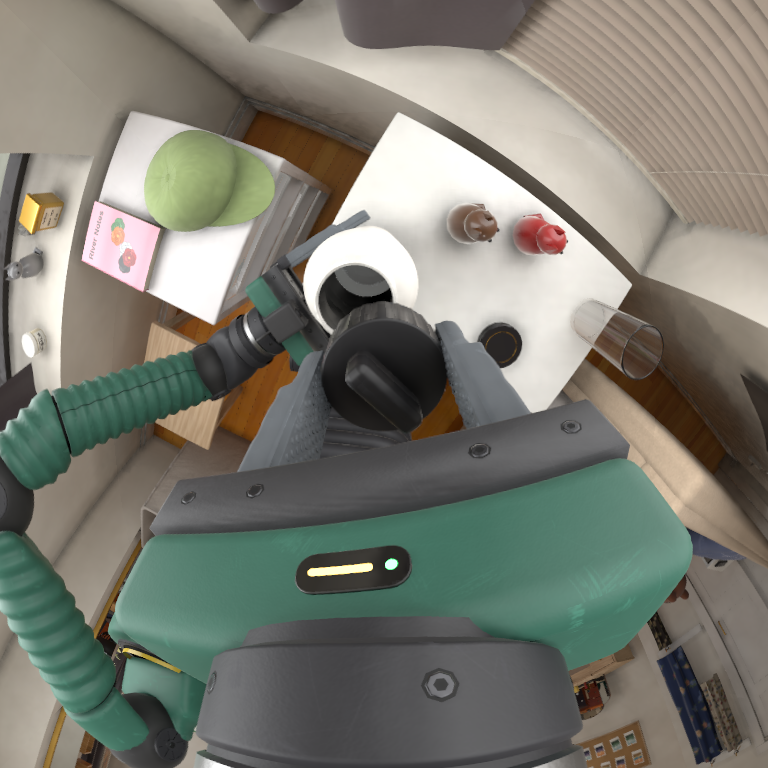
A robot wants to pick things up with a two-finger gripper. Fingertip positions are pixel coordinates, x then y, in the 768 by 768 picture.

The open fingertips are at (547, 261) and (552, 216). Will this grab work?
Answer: Yes

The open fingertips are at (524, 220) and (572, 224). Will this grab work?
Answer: No

